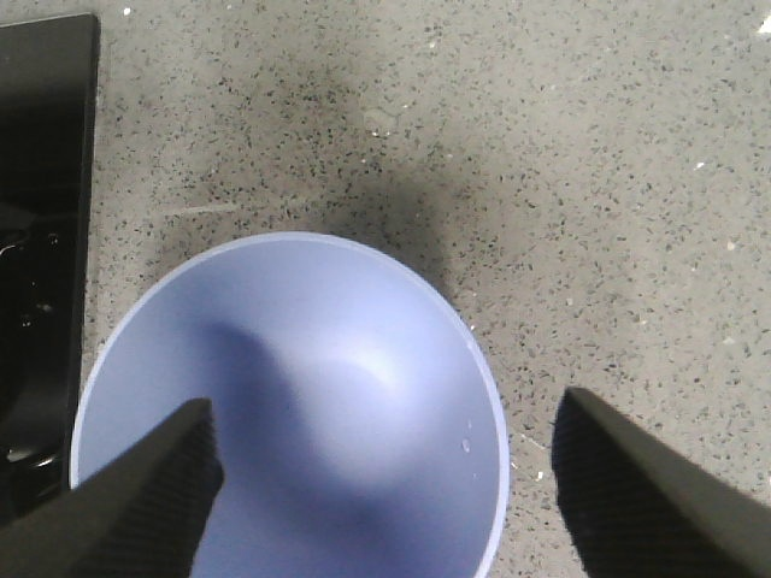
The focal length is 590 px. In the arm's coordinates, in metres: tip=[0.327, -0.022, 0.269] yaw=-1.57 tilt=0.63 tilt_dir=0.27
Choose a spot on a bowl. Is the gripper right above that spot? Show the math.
Bowl: pixel (349, 384)
Spot straight below the gripper: (447, 428)
Gap right in the picture ≈ -0.044 m
Gap up in the picture ≈ 0.019 m
Picture right, in the arm's axes = (cos(yaw), sin(yaw)) = (cos(-1.57), sin(-1.57)) = (0.001, -1.000)
Picture up, in the arm's axes = (-sin(yaw), cos(yaw)) = (1.000, 0.001)
Move = gap right * picture right + gap up * picture up = -0.044 * (0.001, -1.000) + 0.019 * (1.000, 0.001) = (0.019, 0.044) m
New position = tip + move = (0.327, -0.022) + (0.019, 0.044) = (0.346, 0.022) m
Distance to move = sqrt(0.019^2 + 0.044^2) = 0.048 m
Lined up (within 0.02 m)? 0.048 >= 0.02, so no
